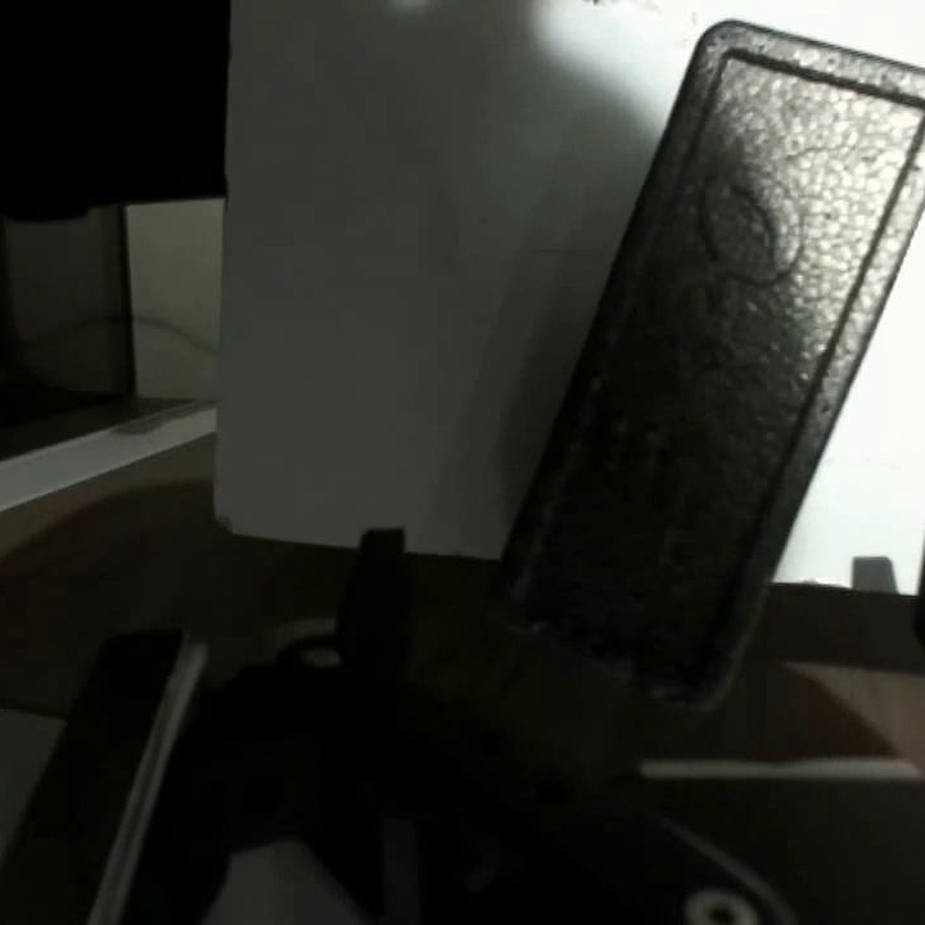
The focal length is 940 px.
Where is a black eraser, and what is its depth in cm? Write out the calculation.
Location: (731, 360)
Edge pixels: (600, 303), (843, 402)
Span in pixels = sqrt((843 - 600)^2 + (402 - 303)^2) = 262 px
Physical span ≈ 5.0 cm
Distance from the camera = focal length * physical span / span in pixels = 940 * 5.0 / 262 = 17.9 cm
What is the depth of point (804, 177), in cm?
17.9
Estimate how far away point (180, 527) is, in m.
0.75
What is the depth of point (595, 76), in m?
0.21
